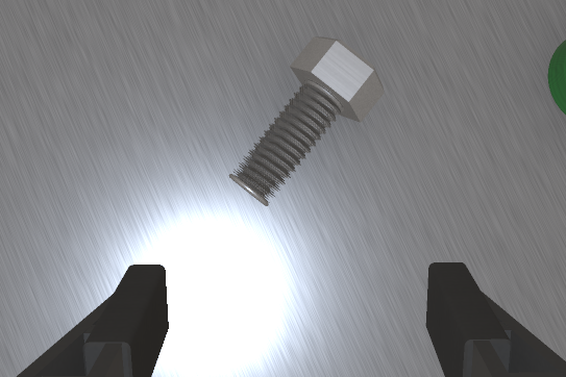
Q: Where do I need to move, side to side and up and down, to be pointing at the point at <434, 81>?
A: 2.3 inches to the right, then 1.2 inches up
Q: Operator check: the point at <558, 165> left or right of TCP?
A: right
Q: lateral offset of the bolt from the end effector's fingertips.
A: 0.2 inches to the right
Q: What vertical jog, in the end effector's frame, puts the fingertips in line with the bolt?
A: 0.9 inches up
Q: What's the approach-axis offset to the point at <558, 165> from the fingertips?
A: approx. 4.9 inches
Q: Please report the distance between the lens and the bolt.
A: approx. 9.7 inches
